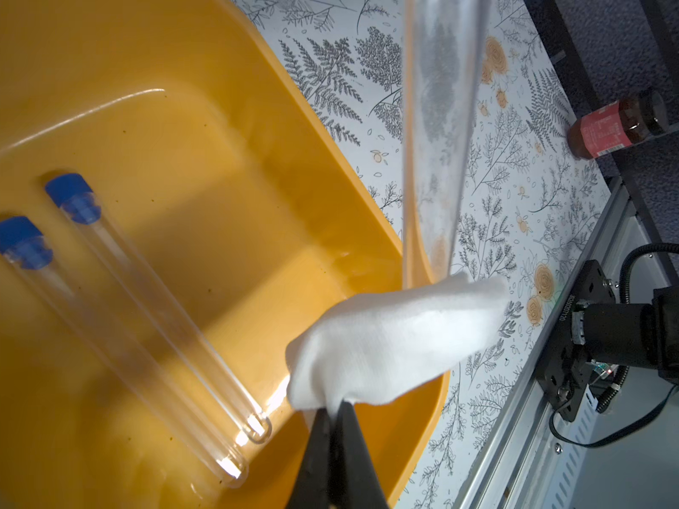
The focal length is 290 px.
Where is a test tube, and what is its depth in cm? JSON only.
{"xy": [68, 188], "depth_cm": 13.0}
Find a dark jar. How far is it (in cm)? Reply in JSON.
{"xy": [628, 121], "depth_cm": 35.3}
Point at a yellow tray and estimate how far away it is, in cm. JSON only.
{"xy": [150, 96], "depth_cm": 16.1}
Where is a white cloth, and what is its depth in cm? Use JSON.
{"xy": [384, 342], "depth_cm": 9.1}
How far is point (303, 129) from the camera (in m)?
0.143
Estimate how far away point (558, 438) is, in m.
0.300
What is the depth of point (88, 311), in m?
0.136
